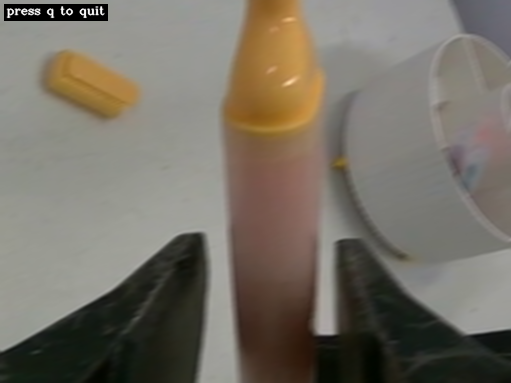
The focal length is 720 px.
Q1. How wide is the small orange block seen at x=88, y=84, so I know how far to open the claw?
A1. 0.024 metres

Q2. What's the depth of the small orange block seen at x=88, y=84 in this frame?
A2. 0.365 metres

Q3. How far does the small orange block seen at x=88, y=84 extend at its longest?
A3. 0.047 metres

